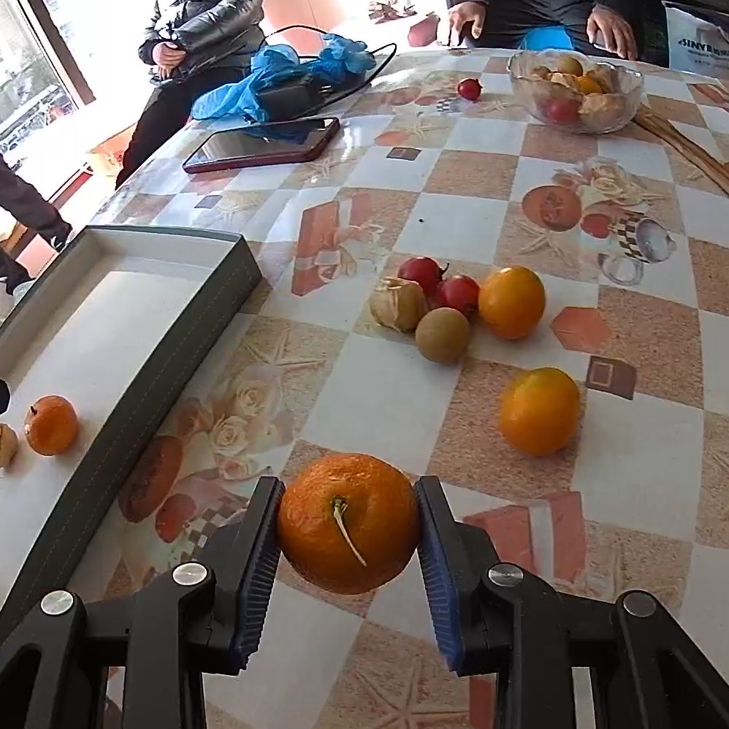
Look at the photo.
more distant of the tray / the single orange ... The tray.
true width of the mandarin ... 3 cm.
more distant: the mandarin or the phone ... The phone.
